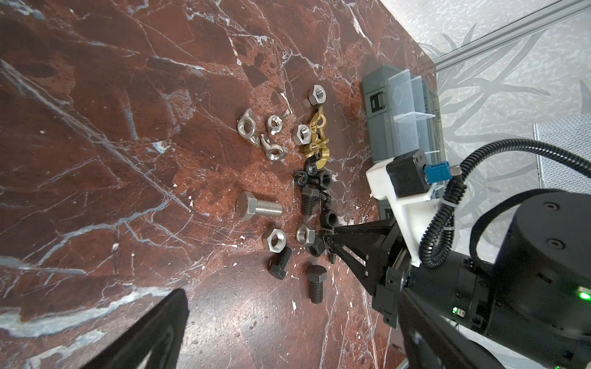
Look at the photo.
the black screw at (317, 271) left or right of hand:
Right.
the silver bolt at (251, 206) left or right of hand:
Left.
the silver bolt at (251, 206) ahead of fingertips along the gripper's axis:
0.110 meters.
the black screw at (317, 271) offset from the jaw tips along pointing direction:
0.126 meters.
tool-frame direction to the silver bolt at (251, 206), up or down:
Down.
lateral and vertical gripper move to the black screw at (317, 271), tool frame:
Right: 0.031 meters, down: 0.122 meters.
